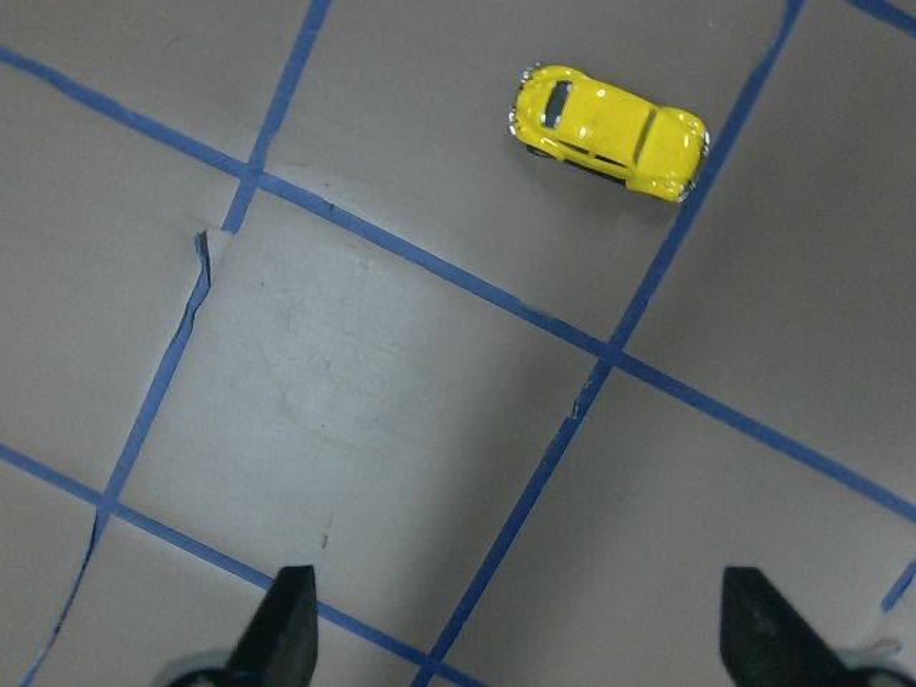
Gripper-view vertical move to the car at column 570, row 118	up
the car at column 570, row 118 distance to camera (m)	0.356
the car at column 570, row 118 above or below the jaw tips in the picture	above
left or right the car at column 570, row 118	right
